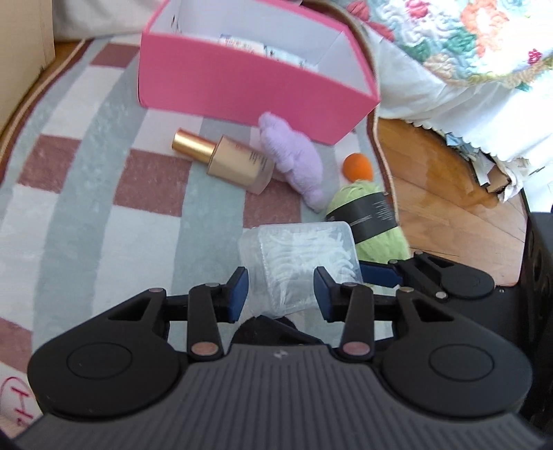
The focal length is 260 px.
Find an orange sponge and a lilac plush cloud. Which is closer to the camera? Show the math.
Orange sponge: at (358, 166), depth: about 33.3 cm
Lilac plush cloud: at (294, 159), depth: about 26.0 cm
Depths: 26.0 < 33.3
Answer: lilac plush cloud
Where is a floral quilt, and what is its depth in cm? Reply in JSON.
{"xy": [467, 52], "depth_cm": 29.6}
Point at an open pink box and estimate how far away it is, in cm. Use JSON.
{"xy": [249, 83], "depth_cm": 25.1}
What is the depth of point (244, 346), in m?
0.062
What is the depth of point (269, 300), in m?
0.143
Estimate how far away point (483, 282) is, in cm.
12.4
